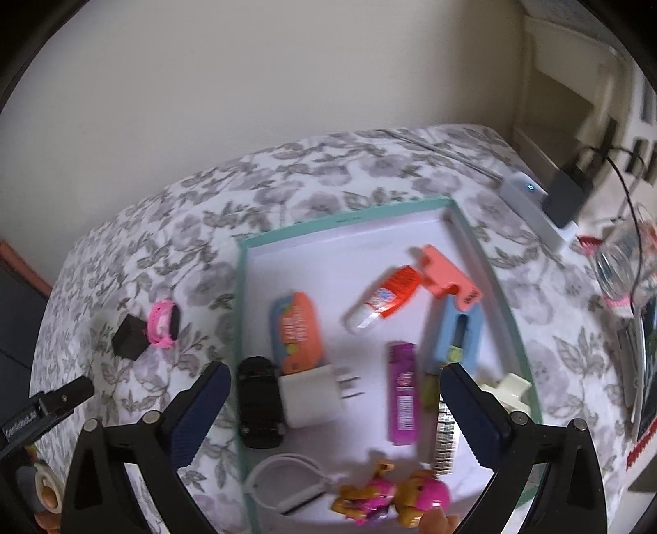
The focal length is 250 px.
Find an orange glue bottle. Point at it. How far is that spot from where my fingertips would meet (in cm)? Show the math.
Where the fingertips would meet: pixel (335, 358), depth ≈ 12.9 cm
Orange glue bottle: pixel (400, 286), depth ≈ 20.6 cm
Ahead = object depth - fingertip depth = 20.6 - 12.9 = 7.7 cm
Right of the fingertips ≈ 5.5 cm
Down from the fingertips ≈ -3.9 cm
Distance = √(ahead² + right² + down²) = √(7.7² + 5.5² + (-3.9)²) = 10.2 cm
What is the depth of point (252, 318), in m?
0.240
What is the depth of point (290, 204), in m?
0.313
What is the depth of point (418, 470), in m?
0.148
